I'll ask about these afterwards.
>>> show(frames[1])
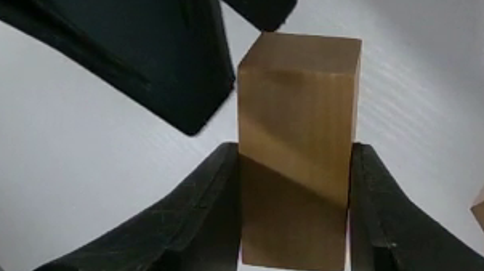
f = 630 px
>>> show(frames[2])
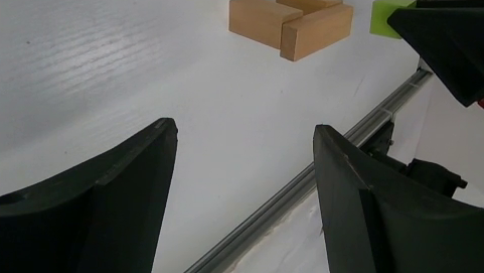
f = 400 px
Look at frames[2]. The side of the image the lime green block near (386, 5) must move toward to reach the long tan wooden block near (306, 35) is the left.
